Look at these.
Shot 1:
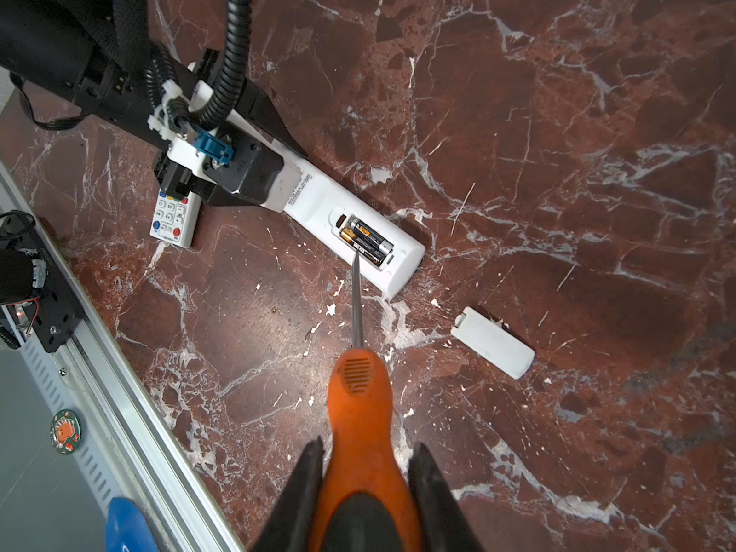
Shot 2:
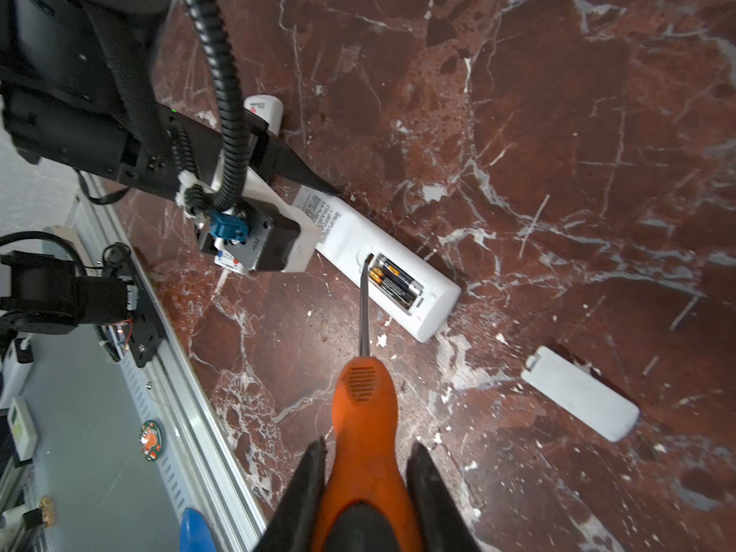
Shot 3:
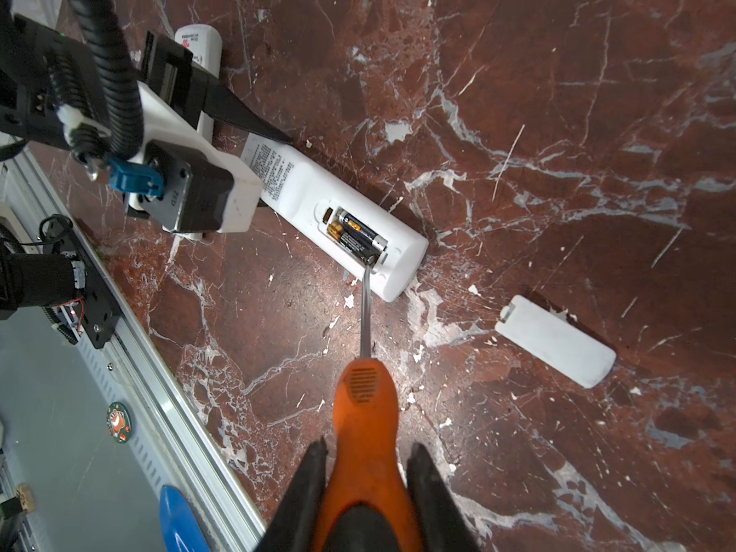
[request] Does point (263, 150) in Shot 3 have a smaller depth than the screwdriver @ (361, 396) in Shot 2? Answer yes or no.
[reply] no
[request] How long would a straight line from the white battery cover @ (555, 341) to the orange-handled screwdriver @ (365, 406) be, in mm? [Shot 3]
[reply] approx. 148 millimeters
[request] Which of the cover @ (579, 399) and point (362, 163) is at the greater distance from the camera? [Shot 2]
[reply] point (362, 163)
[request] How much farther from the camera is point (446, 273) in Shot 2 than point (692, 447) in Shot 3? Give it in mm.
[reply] 83 millimeters
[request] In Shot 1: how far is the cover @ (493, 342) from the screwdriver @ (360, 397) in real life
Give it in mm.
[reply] approx. 176 millimeters
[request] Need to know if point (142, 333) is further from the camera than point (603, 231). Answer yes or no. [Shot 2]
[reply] yes
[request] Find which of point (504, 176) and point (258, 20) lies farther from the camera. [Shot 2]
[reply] point (258, 20)
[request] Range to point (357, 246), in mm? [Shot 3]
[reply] approx. 217 millimeters
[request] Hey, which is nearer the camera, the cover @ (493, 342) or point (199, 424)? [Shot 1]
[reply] the cover @ (493, 342)
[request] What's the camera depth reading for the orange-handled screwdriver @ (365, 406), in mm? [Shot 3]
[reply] approx. 85 millimeters
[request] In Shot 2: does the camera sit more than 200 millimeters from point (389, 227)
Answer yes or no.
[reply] yes
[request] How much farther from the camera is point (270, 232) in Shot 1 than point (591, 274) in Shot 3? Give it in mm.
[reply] 134 millimeters
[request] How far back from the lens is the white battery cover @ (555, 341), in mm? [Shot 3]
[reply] approx. 183 millimeters
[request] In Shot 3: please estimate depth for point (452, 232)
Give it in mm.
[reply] approx. 213 millimeters
